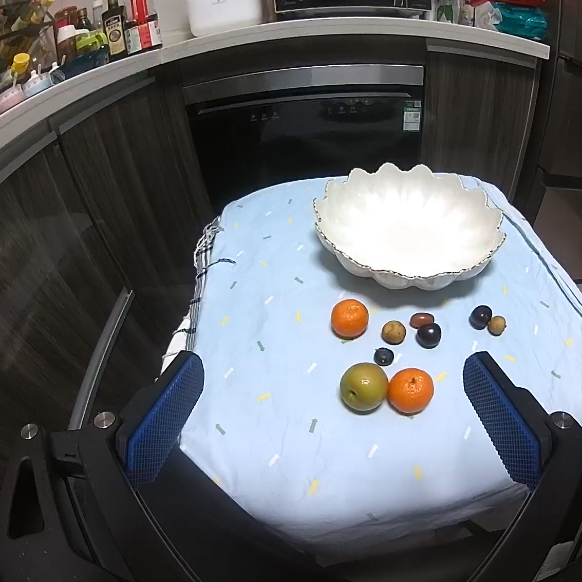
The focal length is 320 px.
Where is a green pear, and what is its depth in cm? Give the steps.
Location: (363, 386)
Endpoints: (339, 387), (388, 387)
Apparent size = 388 − 339 = 49 px
Actual size ≈ 4.6 cm
Depth = focal length × actual size ÷ apparent size = 320 × 4.6 ÷ 49 = 30.0 cm
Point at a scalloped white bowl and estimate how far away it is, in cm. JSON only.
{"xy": [398, 228], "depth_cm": 50.9}
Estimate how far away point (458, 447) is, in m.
0.26
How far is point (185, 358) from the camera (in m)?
0.09
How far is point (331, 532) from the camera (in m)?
0.21
